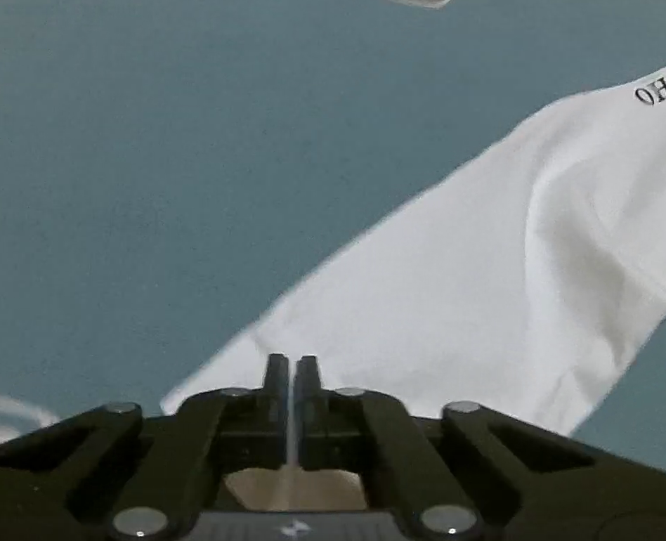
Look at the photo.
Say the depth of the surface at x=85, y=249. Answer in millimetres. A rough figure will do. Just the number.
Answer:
197
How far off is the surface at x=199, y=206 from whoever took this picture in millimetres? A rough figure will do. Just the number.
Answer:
213
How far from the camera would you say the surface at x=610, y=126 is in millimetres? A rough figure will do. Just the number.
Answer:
260
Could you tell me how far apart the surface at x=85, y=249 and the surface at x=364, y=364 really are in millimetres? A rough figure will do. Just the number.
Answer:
120
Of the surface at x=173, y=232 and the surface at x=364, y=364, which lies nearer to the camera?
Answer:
surface at x=364, y=364
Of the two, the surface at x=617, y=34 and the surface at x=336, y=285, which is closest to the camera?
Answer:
surface at x=336, y=285
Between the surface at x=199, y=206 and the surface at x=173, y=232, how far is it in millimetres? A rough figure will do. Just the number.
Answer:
17
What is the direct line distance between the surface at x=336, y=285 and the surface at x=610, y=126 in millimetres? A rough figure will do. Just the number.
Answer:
190
